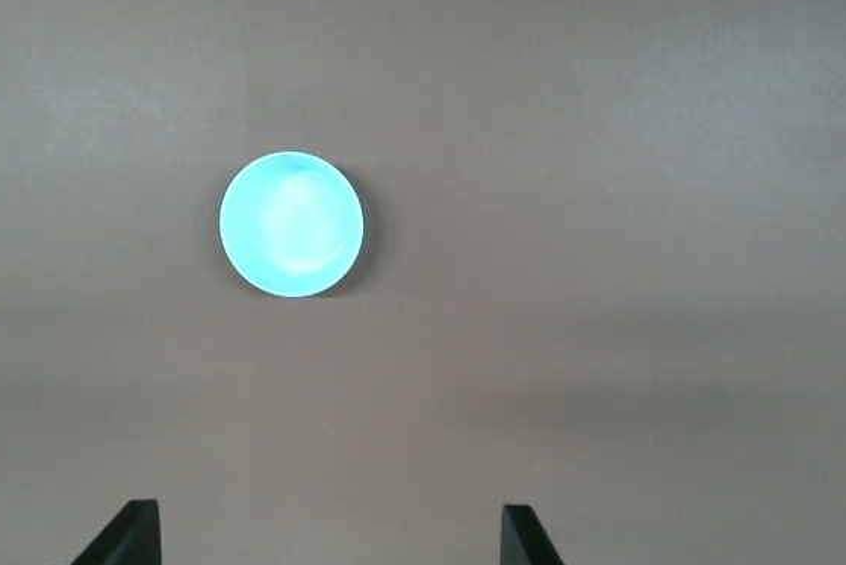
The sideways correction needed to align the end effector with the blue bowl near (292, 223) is 5.9 cm left.
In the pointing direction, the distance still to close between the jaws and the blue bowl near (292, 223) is 37.5 cm.
